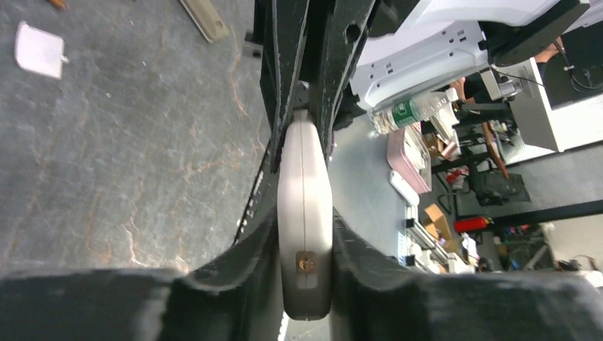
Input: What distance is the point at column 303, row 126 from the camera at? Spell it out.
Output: One hundred forty-four millimetres.
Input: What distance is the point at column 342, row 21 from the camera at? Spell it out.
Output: One hundred fifty-four millimetres.
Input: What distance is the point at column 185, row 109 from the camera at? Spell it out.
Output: Four hundred twenty-eight millimetres.
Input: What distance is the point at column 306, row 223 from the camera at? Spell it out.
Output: Ninety-three millimetres.
